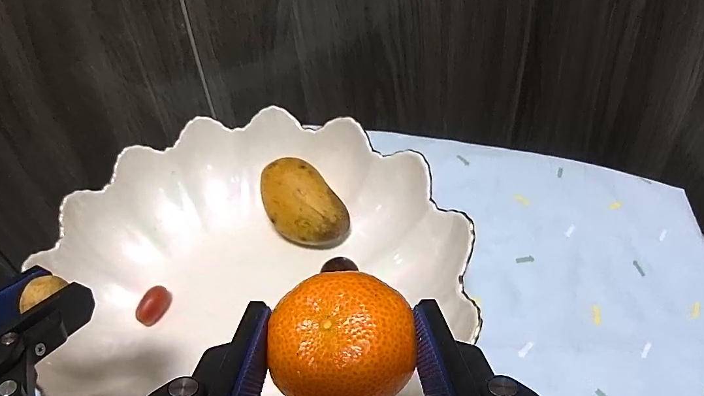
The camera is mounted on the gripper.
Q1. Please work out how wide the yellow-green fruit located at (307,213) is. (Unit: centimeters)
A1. I'd put it at 4.8 centimeters.

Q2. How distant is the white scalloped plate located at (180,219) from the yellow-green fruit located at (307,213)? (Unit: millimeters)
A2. Just about 110 millimeters.

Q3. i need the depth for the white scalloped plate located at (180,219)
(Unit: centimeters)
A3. That's 30.4 centimeters.

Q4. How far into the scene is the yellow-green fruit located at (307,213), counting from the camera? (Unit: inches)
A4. Somewhere near 10.7 inches.

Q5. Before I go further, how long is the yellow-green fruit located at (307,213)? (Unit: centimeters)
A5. Roughly 7.4 centimeters at its longest.

